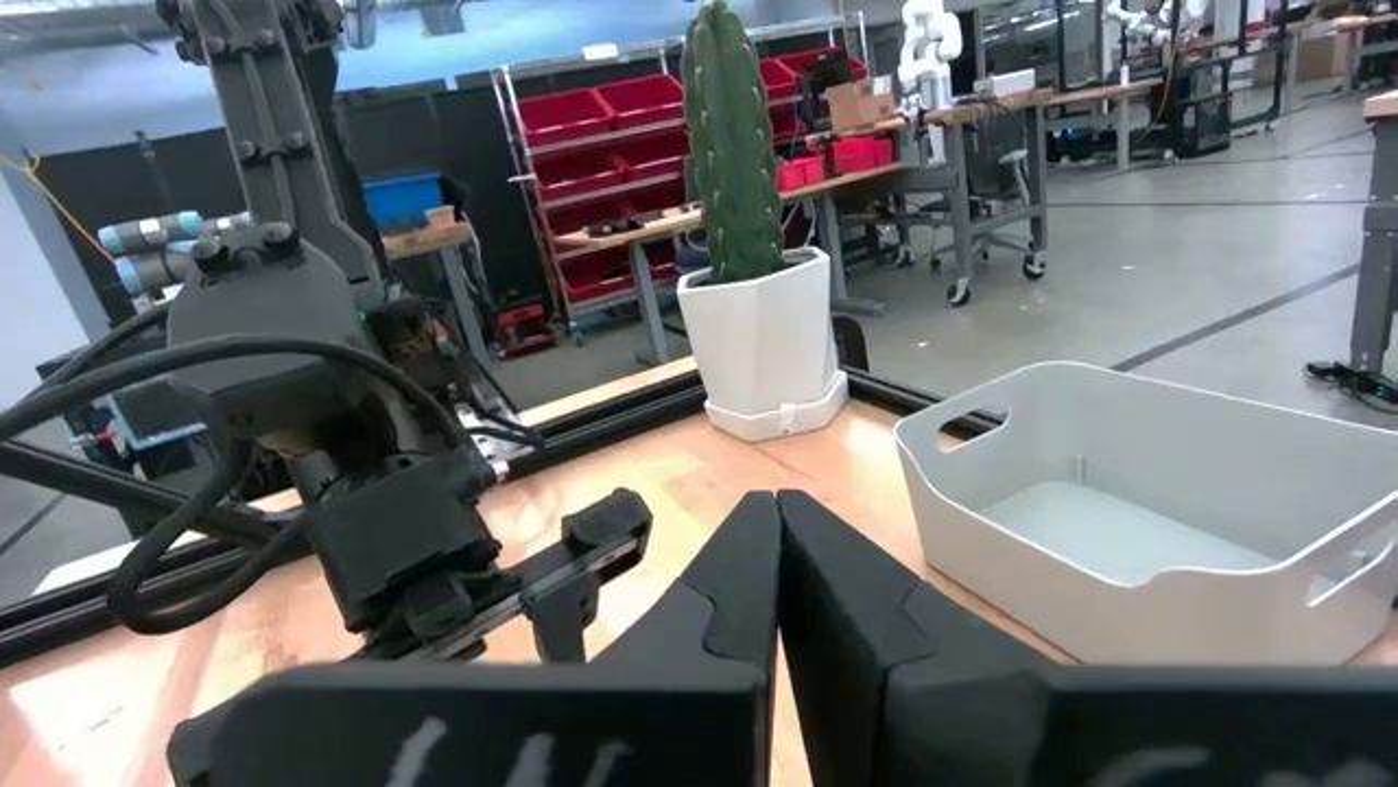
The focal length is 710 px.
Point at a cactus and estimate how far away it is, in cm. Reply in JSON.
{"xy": [735, 154], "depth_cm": 55.0}
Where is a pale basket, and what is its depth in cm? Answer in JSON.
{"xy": [1136, 525], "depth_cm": 38.9}
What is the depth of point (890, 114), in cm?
351.6
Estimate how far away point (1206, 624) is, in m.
0.250
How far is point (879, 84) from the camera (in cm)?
350.9
